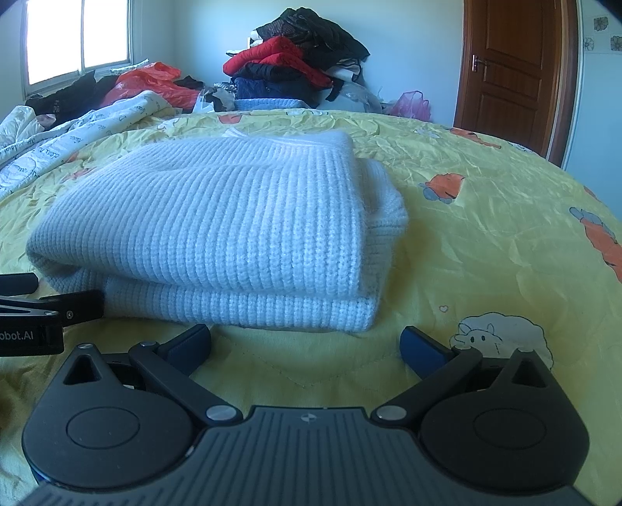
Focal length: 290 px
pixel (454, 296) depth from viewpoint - 166 mm
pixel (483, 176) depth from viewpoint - 339 mm
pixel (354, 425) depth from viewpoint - 53 mm
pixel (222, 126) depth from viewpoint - 523 mm
